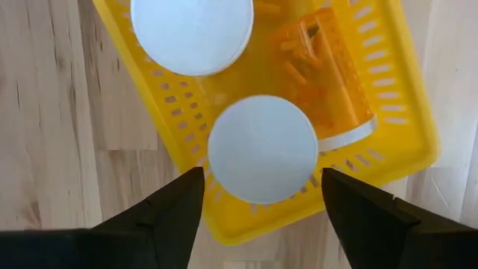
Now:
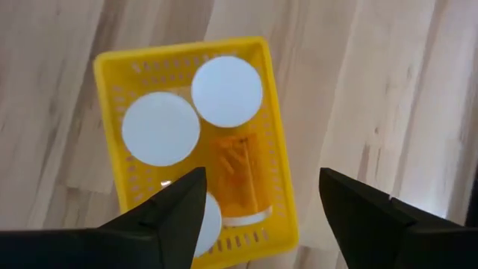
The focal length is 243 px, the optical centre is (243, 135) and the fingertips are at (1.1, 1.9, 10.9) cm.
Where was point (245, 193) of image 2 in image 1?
[331, 105]
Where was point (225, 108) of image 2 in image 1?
out of view
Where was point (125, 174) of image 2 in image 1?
[164, 111]
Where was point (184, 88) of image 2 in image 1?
out of view
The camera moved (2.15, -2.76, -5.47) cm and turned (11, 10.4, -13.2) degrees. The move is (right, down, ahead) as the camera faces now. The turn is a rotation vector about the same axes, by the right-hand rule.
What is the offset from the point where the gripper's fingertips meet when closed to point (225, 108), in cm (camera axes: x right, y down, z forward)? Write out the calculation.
Match in image 1: out of view, so can't triangulate
Depth ~ 15.1 cm
Right of the camera = (x - centre x) * depth / focal length = (225 - 243) * 15.1 / 243 = -1.1 cm
Down from the camera = (y - centre y) * depth / focal length = (108 - 135) * 15.1 / 243 = -1.7 cm
From the fingertips = (right, down, depth) - fingertips = (-1.1, -1.7, 15.1) - (1.1, 1.9, 10.9) = (-2.2, -3.6, 4.2) cm
Is that point where the fingertips would close? no
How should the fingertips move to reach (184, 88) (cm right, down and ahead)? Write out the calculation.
Match in image 1: out of view, so can't triangulate
Depth ~ 20.3 cm
Right of the camera = (x - centre x) * depth / focal length = (184 - 243) * 20.3 / 243 = -4.9 cm
Down from the camera = (y - centre y) * depth / focal length = (88 - 135) * 20.3 / 243 = -3.9 cm
From the fingertips = (right, down, depth) - fingertips = (-4.9, -3.9, 20.3) - (1.1, 1.9, 10.9) = (-6.0, -5.8, 9.4) cm
Is that point where the fingertips would close? no
